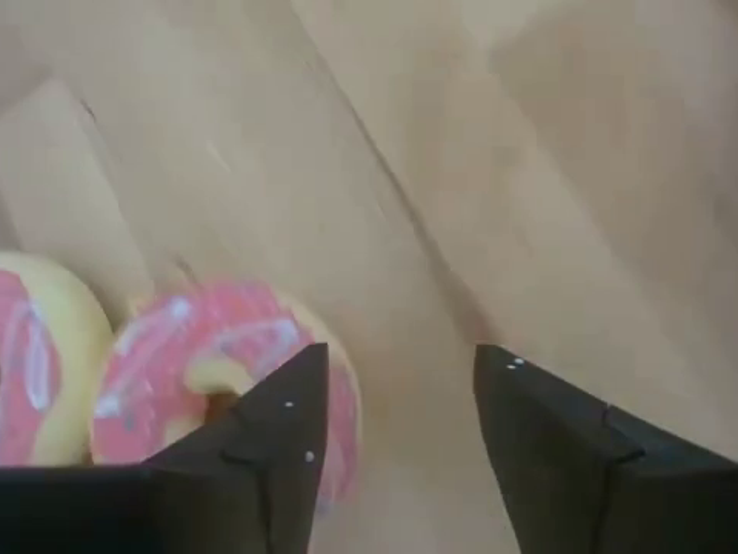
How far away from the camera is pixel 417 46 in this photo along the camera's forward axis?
0.173 metres

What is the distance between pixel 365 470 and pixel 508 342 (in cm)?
6.0

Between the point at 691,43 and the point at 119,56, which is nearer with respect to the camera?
the point at 691,43

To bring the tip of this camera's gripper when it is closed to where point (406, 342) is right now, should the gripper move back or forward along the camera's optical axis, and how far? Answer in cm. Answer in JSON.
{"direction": "forward", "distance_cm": 5.2}

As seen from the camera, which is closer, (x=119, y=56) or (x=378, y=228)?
(x=378, y=228)

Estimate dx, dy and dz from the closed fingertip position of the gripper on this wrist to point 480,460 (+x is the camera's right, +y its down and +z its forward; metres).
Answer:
(0.025, 0.037, 0.044)

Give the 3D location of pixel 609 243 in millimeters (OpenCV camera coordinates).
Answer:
(74, -10, 156)

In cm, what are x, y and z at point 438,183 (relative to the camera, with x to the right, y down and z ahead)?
(2.3, -3.1, 16.6)

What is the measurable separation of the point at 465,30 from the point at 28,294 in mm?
165

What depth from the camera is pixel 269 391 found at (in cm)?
7.9

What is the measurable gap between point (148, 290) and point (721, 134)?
0.194 metres

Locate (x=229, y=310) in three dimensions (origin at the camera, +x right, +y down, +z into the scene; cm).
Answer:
(-3.9, 0.9, 14.1)

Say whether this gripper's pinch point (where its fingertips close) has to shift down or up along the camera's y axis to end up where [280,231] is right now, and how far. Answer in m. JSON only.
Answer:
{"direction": "up", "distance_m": 0.035}

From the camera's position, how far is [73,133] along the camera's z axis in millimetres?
189

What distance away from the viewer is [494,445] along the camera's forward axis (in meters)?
0.096

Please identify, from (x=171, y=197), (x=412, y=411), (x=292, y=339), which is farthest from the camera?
(x=171, y=197)

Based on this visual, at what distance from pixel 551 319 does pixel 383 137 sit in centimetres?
8.0

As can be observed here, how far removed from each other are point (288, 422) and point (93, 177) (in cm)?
15.9

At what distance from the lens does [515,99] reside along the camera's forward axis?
16.5 cm

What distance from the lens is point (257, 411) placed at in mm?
72

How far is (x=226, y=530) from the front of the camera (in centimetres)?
4.4

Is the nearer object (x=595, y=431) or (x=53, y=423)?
(x=595, y=431)

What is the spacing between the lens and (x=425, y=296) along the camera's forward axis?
6.38 inches

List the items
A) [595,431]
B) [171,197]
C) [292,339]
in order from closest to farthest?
[595,431] → [292,339] → [171,197]

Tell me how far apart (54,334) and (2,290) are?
23 millimetres

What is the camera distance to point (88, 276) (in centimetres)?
18.1

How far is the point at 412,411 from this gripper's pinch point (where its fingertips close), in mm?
54
